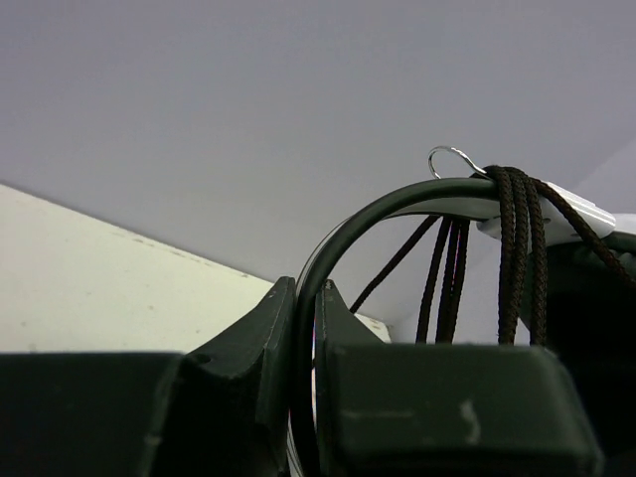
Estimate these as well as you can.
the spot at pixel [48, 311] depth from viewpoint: 55.0 centimeters
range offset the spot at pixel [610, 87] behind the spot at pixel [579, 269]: 53.6 centimeters
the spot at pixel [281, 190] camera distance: 74.4 centimeters
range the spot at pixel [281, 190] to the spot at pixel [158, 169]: 22.1 centimeters
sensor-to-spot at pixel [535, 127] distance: 73.5 centimeters
